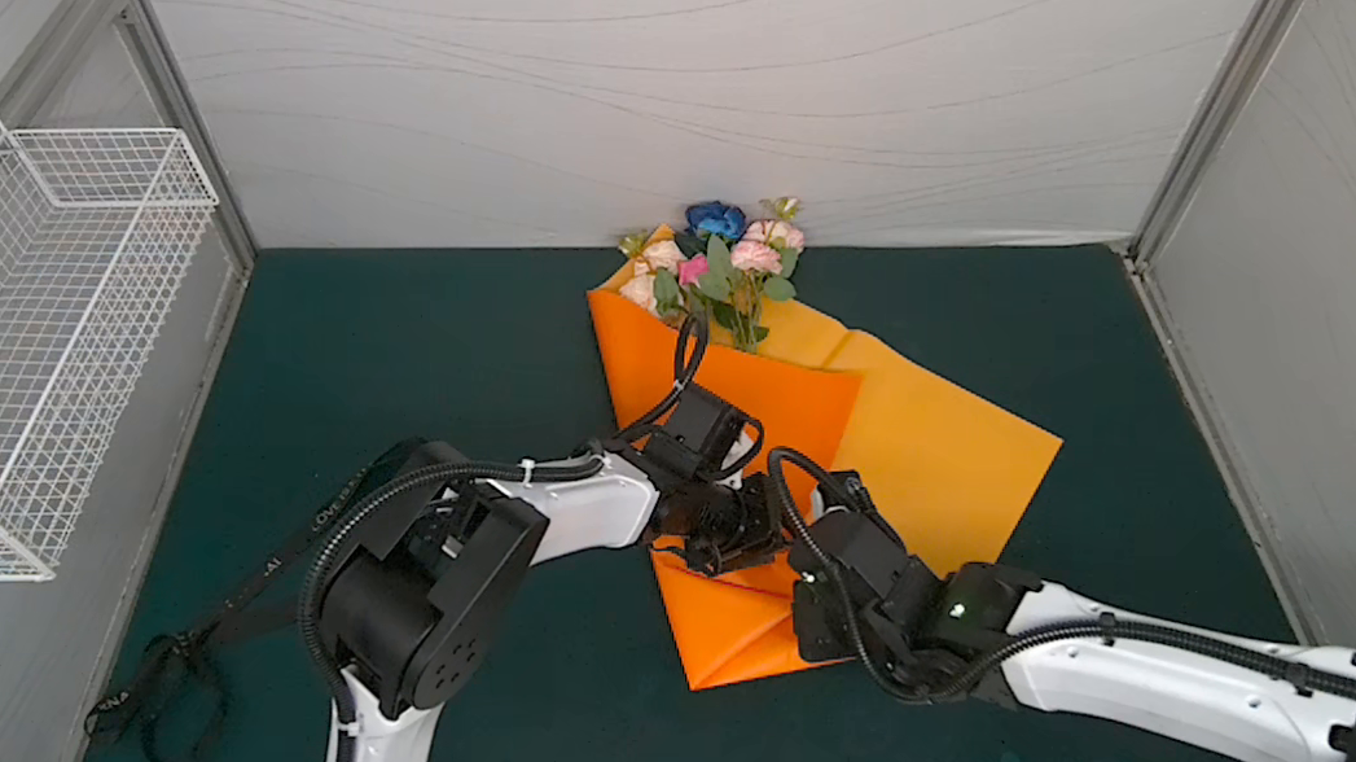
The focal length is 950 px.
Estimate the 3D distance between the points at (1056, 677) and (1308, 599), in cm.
63.2
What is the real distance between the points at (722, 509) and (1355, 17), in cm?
77.5
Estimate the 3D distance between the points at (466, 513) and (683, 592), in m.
0.388
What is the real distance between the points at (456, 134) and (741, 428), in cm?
53.1
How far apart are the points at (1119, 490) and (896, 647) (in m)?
0.517
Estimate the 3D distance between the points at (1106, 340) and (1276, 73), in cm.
34.4
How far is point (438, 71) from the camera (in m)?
1.058
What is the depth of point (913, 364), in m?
1.137
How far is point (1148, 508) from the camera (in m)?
1.007
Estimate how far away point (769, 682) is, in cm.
88.0
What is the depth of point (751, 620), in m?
0.897
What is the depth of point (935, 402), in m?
1.100
